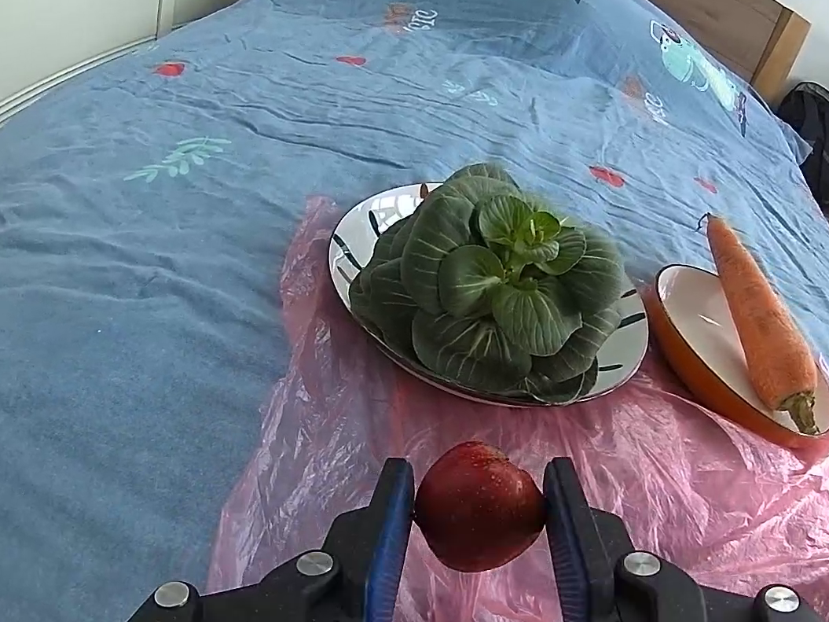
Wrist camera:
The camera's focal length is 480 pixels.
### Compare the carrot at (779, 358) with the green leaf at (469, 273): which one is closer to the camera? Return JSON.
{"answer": "green leaf"}

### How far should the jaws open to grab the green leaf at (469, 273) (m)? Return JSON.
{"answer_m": 0.027}

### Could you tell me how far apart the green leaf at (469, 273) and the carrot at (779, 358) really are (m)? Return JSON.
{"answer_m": 0.231}

